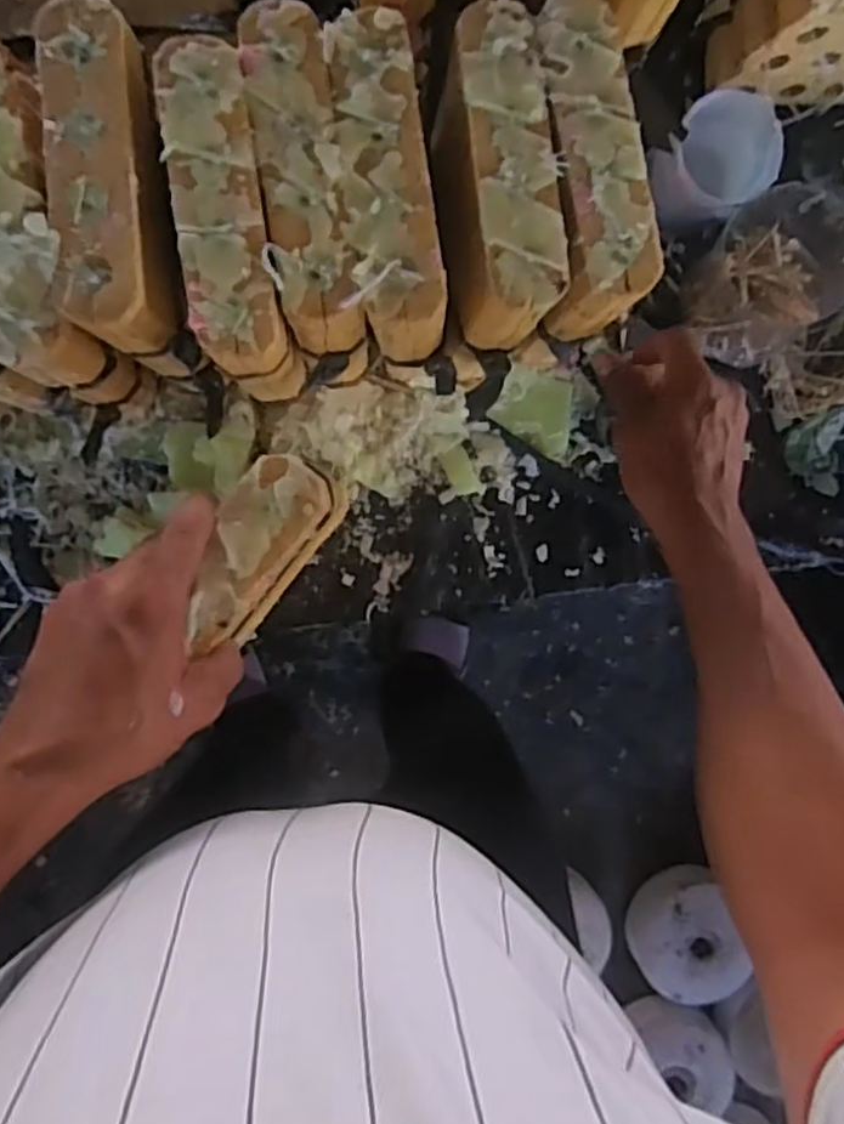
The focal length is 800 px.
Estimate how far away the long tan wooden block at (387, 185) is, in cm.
47.2
